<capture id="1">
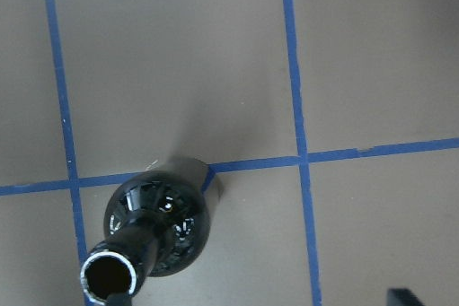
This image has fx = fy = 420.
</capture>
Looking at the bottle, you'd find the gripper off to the right in this shot.
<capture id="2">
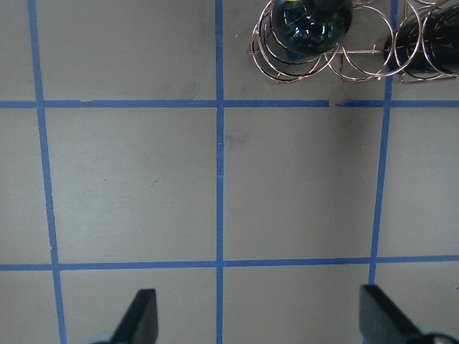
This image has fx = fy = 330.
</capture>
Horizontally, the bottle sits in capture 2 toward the right.
